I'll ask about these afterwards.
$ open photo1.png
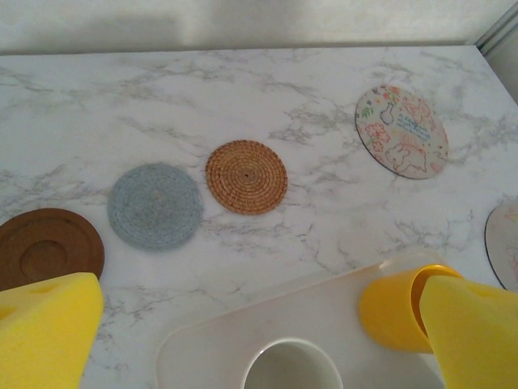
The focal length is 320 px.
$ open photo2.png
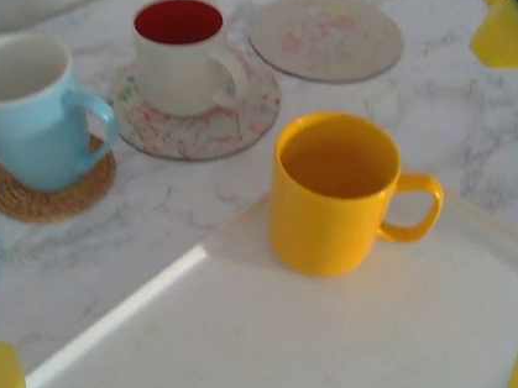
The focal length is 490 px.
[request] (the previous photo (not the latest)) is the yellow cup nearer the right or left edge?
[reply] right
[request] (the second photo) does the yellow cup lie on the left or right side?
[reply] right
